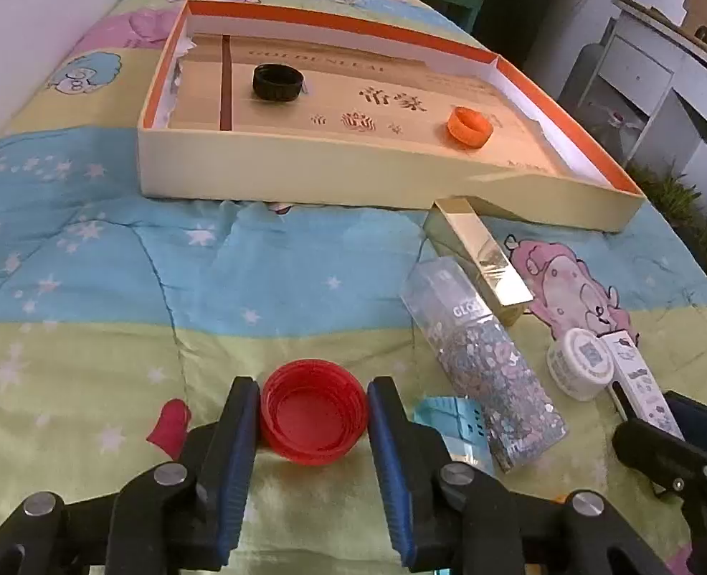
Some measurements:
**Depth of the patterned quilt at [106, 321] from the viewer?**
About 126 mm.

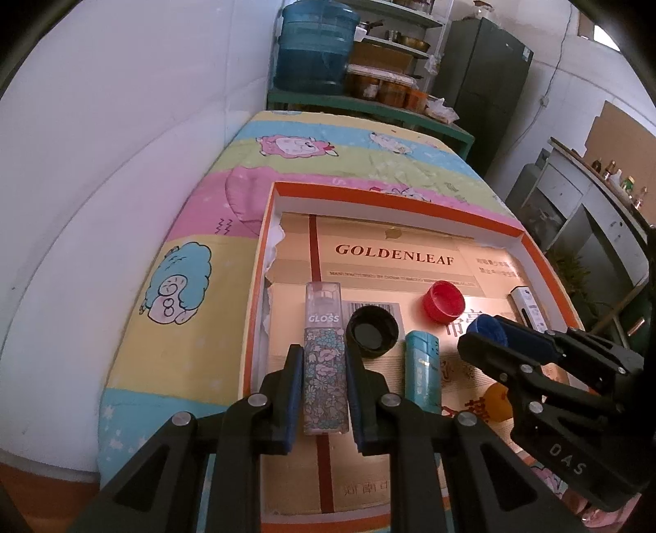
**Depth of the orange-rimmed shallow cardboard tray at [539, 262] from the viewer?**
About 213 mm.

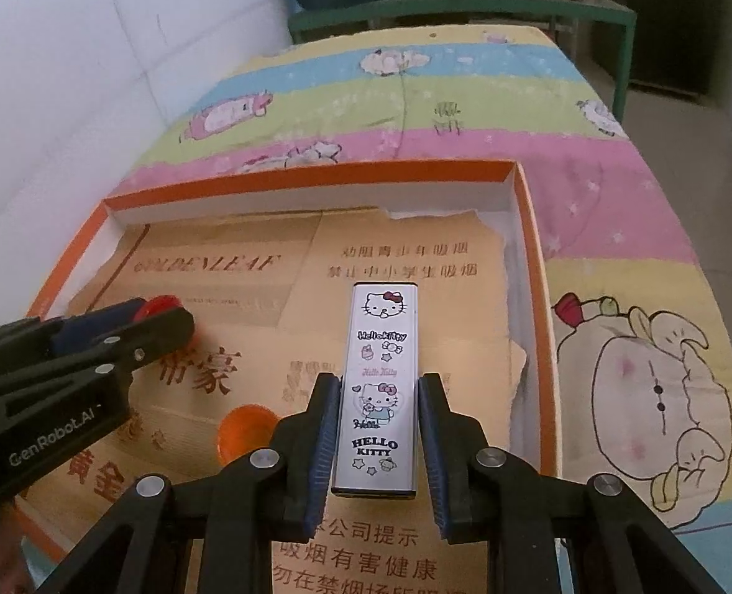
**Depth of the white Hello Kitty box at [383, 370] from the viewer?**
About 121 mm.

